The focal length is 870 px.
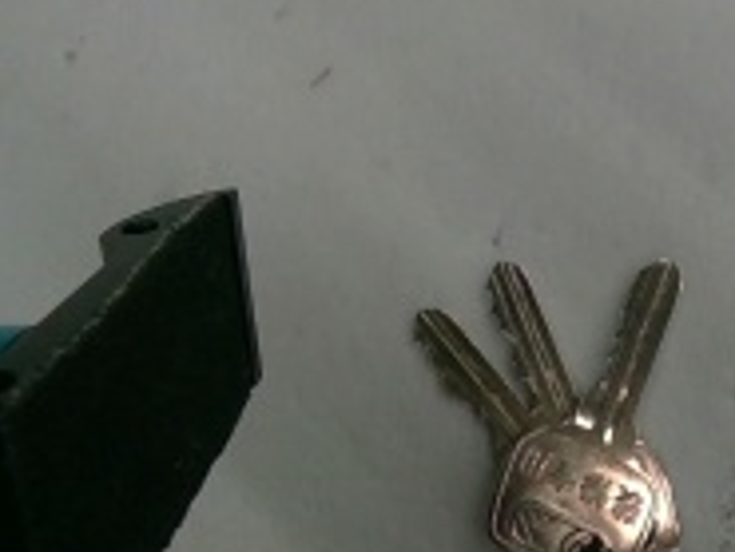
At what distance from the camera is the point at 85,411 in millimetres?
73

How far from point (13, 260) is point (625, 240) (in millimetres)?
102

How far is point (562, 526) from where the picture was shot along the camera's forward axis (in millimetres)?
129

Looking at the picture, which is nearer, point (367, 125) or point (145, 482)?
point (145, 482)

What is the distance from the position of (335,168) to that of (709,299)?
6.7 cm

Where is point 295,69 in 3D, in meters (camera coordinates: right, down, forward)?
(-0.012, -0.037, 0.156)

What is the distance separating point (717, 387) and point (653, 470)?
18 millimetres

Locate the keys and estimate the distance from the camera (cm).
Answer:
[562,450], 13.1 cm

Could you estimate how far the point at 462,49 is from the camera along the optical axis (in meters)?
0.152

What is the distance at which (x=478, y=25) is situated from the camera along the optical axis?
152mm

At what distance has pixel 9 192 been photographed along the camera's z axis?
0.159 m

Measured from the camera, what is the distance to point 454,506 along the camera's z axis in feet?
0.454

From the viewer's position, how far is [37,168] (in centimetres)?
15.9

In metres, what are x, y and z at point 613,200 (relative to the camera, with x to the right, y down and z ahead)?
(0.042, -0.013, 0.143)

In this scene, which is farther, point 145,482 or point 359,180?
point 359,180

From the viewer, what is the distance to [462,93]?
0.150m

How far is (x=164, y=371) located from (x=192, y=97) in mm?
85

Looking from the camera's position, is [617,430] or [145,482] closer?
[145,482]
